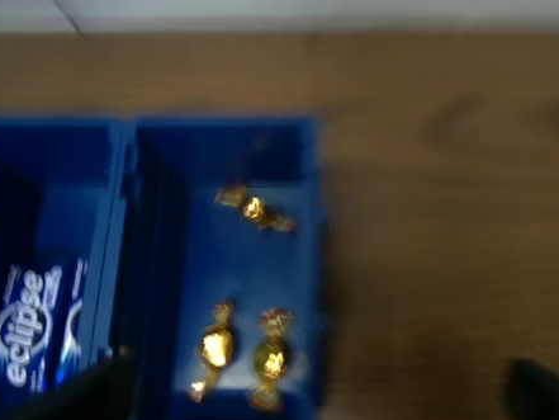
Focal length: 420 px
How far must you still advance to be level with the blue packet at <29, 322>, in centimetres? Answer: 11
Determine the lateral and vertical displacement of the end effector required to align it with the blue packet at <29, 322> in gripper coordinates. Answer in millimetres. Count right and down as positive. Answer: -174, 86
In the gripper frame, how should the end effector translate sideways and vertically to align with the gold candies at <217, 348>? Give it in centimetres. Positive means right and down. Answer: -7, 11
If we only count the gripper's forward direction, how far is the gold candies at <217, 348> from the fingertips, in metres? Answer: 0.11
